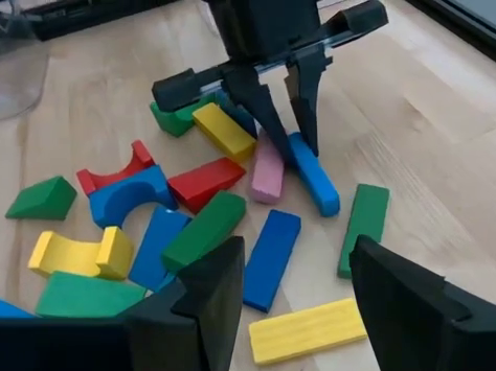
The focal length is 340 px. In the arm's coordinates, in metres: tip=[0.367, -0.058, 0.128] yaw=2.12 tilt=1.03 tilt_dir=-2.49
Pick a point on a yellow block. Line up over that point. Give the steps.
Yellow block: at (292, 334)
Spot straight below the gripper: (321, 341)
Error right in the image ≈ -0.017 m
Error up in the image ≈ 0.005 m
Image right, in the arm's axes = (cos(yaw), sin(yaw)) = (cos(2.12), sin(2.12)) = (-0.522, 0.853)
Image up, in the arm's axes = (-sin(yaw), cos(yaw)) = (-0.853, -0.522)
Move = error right * image right + error up * image up = -0.017 * (-0.522, 0.853) + 0.005 * (-0.853, -0.522) = (0.005, -0.017) m
Target = tip + move = (0.367, -0.058) + (0.005, -0.017) = (0.372, -0.075) m
Length of the move = sqrt(0.005^2 + (-0.017)^2) = 0.018 m
Lined up to begin with (within 0.02 m)? 0.018 < 0.02, so yes
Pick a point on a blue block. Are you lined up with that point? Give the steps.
Blue block: at (271, 254)
Spot straight below the gripper: (321, 341)
Error right in the image ≈ -0.030 m
Error up in the image ≈ 0.060 m
Image right, in the arm's axes = (cos(yaw), sin(yaw)) = (cos(2.12), sin(2.12)) = (-0.522, 0.853)
Image up, in the arm's axes = (-sin(yaw), cos(yaw)) = (-0.853, -0.522)
Move = error right * image right + error up * image up = -0.030 * (-0.522, 0.853) + 0.060 * (-0.853, -0.522) = (-0.036, -0.057) m
Target = tip + move = (0.367, -0.058) + (-0.036, -0.057) = (0.331, -0.115) m
Length of the move = sqrt((-0.036)^2 + (-0.057)^2) = 0.067 m
Lined up (within 0.02 m)? 0.067 >= 0.02, so no
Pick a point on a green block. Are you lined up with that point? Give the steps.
Green block: at (370, 199)
Spot straight below the gripper: (321, 341)
Error right in the image ≈ 0.046 m
Error up in the image ≈ 0.100 m
Image right, in the arm's axes = (cos(yaw), sin(yaw)) = (cos(2.12), sin(2.12)) = (-0.522, 0.853)
Image up, in the arm's axes = (-sin(yaw), cos(yaw)) = (-0.853, -0.522)
Move = error right * image right + error up * image up = 0.046 * (-0.522, 0.853) + 0.100 * (-0.853, -0.522) = (-0.109, -0.013) m
Target = tip + move = (0.367, -0.058) + (-0.109, -0.013) = (0.258, -0.071) m
Length of the move = sqrt((-0.109)^2 + (-0.013)^2) = 0.110 m
Lined up (within 0.02 m)? 0.110 >= 0.02, so no
